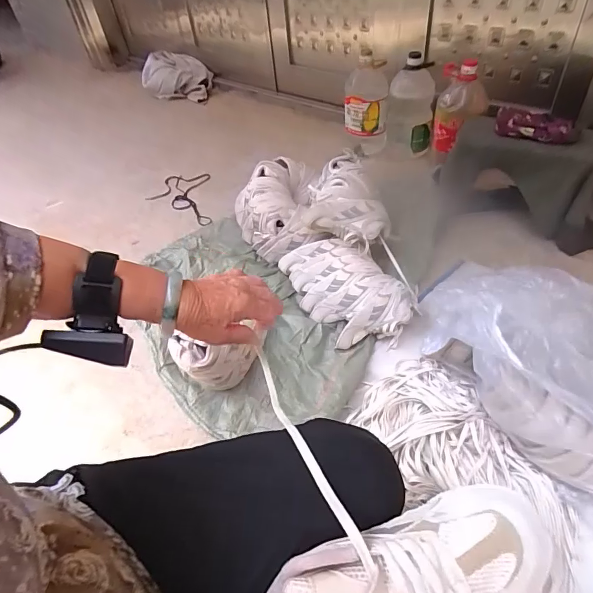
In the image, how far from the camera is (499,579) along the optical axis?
269 mm

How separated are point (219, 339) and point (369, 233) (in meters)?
0.624

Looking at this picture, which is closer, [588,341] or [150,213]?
[588,341]

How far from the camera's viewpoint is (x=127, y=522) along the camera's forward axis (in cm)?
32.1

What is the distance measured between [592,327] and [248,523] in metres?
0.632

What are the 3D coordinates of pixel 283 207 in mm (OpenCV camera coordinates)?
(-34, -244, 1079)

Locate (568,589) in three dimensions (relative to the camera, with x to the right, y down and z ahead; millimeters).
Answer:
(411, 441, 581)

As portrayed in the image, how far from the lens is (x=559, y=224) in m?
1.069

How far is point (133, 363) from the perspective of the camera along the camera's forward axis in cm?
100.3

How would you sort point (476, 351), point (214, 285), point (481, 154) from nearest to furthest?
1. point (214, 285)
2. point (476, 351)
3. point (481, 154)

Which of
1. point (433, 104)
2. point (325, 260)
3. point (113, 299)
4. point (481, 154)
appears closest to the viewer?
point (113, 299)

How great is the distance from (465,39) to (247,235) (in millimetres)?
1067

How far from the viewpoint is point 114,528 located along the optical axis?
315 millimetres

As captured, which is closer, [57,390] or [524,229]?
[57,390]

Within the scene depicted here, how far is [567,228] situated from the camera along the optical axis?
3.478 ft

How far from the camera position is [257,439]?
0.387 m

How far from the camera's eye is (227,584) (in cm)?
31.1

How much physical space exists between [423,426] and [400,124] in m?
1.121

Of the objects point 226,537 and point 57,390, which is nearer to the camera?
point 226,537

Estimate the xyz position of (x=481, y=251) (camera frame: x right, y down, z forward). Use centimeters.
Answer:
(47.5, -11.5, 99.0)

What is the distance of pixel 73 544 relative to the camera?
275 mm

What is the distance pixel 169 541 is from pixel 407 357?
0.661 metres

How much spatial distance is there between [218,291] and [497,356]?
0.430m
